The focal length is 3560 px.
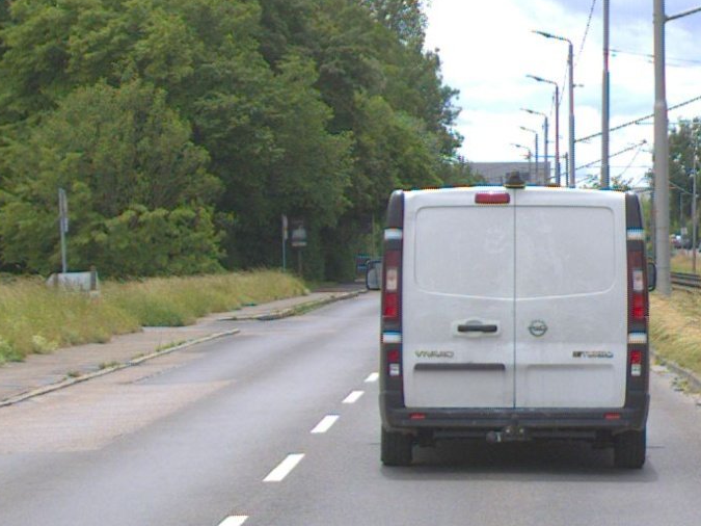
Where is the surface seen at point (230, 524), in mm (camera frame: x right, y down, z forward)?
(-673, 1447, 19917)

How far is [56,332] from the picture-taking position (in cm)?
5387

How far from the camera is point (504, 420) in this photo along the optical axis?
2318 cm

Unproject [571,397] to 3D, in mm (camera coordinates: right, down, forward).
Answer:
(1447, 877, 23257)

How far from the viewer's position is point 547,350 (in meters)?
23.3

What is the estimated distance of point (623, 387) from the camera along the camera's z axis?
76.3 feet

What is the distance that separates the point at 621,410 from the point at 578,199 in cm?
140

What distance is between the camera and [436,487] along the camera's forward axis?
906 inches

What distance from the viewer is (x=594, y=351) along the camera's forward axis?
76.3ft

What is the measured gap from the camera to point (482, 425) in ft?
75.9

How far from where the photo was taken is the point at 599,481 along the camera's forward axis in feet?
77.4

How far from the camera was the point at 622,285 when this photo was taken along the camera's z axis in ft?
76.4

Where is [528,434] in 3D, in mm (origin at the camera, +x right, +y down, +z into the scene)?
(1158, 1106, 23178)
